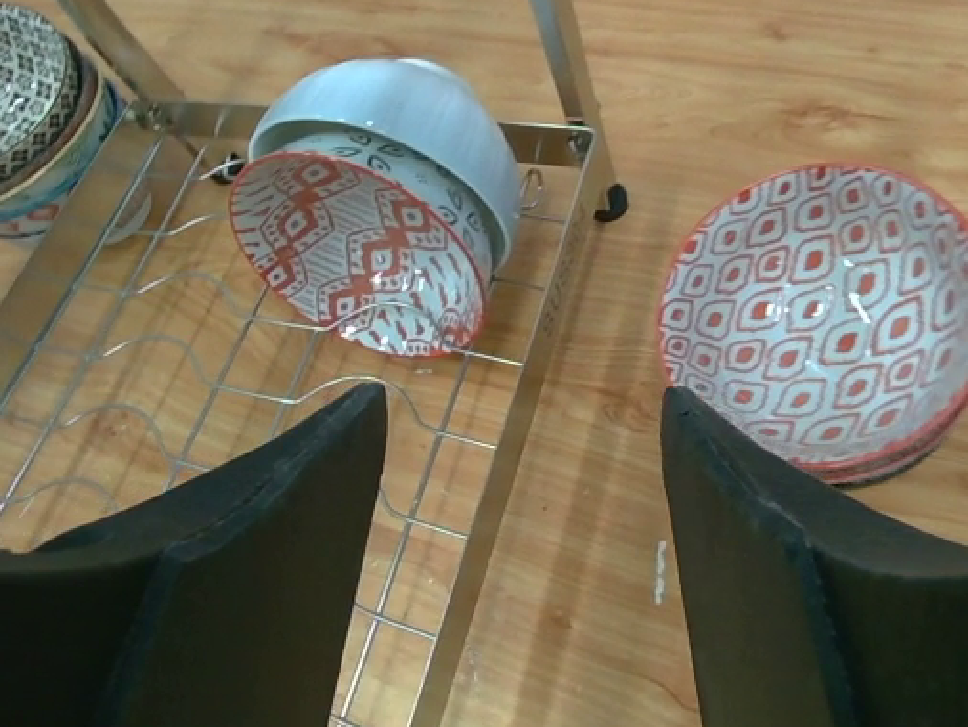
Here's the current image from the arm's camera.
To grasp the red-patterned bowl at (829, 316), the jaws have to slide right.
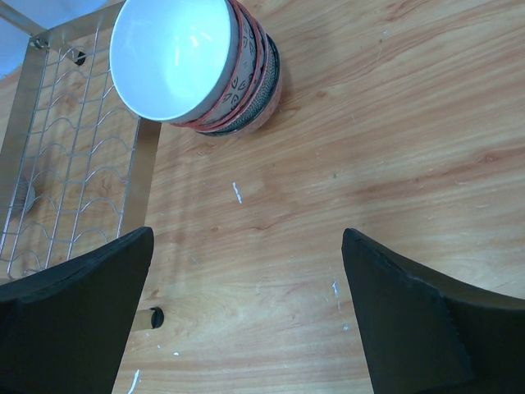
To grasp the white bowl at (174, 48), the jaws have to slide left.
